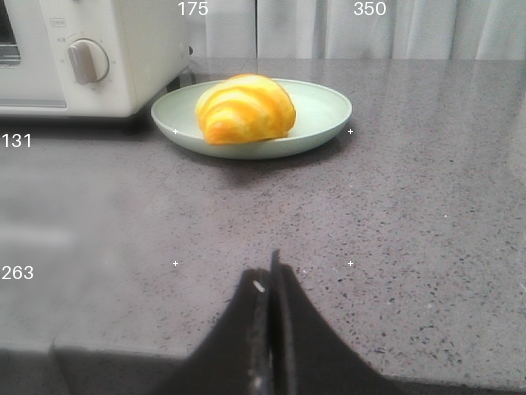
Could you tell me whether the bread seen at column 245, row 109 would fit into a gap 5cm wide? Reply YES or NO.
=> NO
